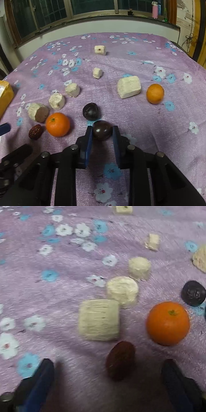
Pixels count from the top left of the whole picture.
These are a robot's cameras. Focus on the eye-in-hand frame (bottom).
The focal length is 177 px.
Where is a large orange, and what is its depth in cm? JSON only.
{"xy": [168, 322], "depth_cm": 11.7}
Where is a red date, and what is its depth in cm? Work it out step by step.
Pixel: (119, 359)
Endpoints: (110, 379), (131, 343)
Size in the image = √((131 - 110)² + (379 - 343)²) = 42 px
Real size ≈ 2.8 cm
Depth = focal length · real size / size in the image = 177 · 2.8 / 42 = 11.8 cm
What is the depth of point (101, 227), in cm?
22.1
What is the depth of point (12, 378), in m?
0.114
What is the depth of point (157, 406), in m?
0.104
